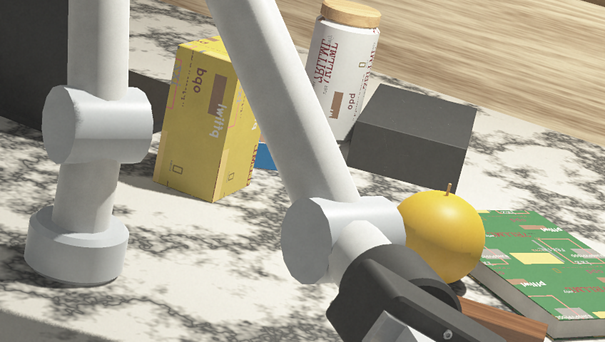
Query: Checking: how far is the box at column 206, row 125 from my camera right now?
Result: 1.051 meters
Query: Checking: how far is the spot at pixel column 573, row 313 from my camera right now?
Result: 0.956 meters
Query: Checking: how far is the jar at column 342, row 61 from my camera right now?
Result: 1.281 meters
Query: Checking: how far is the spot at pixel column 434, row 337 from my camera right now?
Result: 0.608 meters
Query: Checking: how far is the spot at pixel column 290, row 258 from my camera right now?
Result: 0.769 meters
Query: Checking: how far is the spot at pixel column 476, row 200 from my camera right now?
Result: 1.236 meters
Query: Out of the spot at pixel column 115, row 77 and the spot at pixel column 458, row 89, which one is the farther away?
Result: The spot at pixel column 458, row 89
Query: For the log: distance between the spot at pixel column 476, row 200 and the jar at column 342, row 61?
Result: 0.201 meters
